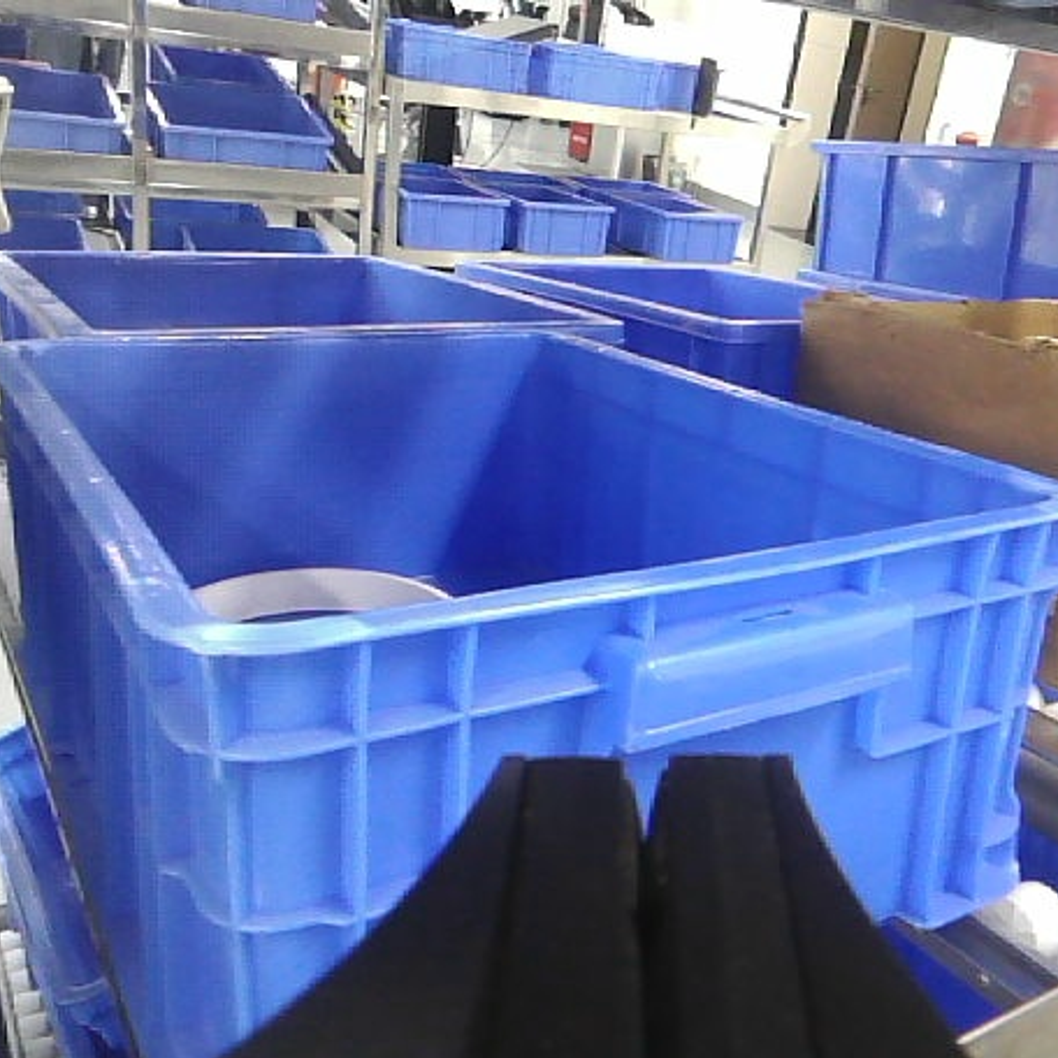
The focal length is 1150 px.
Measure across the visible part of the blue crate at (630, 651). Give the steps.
True size ≈ 41.5 cm
Endpoints: (40, 719), (1050, 604)
Size in the image = √((1050 − 40)² + (719 − 604)²) = 1017 px
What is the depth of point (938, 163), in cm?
131.1
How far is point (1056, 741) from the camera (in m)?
0.566
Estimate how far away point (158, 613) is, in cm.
26.6
